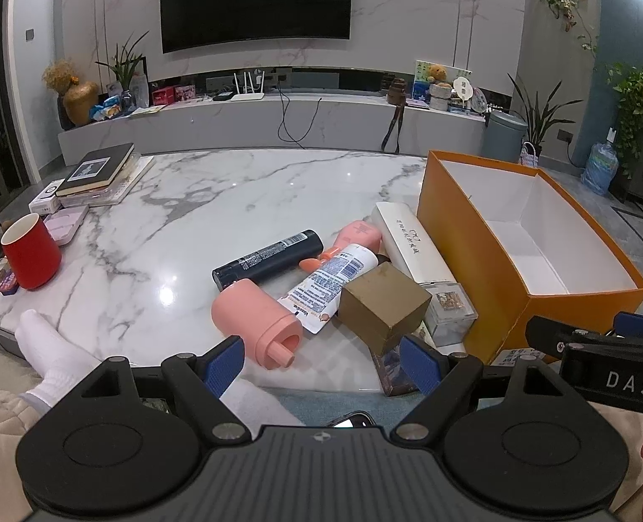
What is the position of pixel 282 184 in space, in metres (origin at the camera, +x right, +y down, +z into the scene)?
(-0.071, -0.138, 0.557)

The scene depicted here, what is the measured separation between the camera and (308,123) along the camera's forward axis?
5.582 ft

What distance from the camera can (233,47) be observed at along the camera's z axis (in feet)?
5.209

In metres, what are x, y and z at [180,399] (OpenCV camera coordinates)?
(-0.037, 0.036, 0.072)

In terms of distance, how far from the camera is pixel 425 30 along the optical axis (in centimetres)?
147.2

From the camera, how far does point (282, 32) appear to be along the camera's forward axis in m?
1.478

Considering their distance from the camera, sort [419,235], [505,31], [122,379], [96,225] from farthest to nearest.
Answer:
[505,31], [96,225], [419,235], [122,379]

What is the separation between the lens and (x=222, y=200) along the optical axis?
0.516 m

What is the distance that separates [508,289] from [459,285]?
0.259 feet

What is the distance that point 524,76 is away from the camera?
5.013 feet

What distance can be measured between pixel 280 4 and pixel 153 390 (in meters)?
1.989

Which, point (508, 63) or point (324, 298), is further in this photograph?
point (508, 63)

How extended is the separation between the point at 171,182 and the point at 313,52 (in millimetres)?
1559

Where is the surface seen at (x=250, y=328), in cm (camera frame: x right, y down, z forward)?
(-5.9, 5.6, 25.4)

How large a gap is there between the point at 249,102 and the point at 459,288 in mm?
1713

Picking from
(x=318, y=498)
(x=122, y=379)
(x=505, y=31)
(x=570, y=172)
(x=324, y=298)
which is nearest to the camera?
(x=318, y=498)

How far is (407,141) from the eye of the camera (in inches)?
68.91

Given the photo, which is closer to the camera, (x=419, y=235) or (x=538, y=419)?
(x=538, y=419)

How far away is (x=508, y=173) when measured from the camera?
429 millimetres

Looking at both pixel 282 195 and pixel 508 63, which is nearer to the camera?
pixel 282 195

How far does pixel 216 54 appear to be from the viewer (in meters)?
1.611

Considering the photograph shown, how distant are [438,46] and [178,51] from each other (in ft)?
5.466

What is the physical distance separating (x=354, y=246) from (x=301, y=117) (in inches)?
61.89
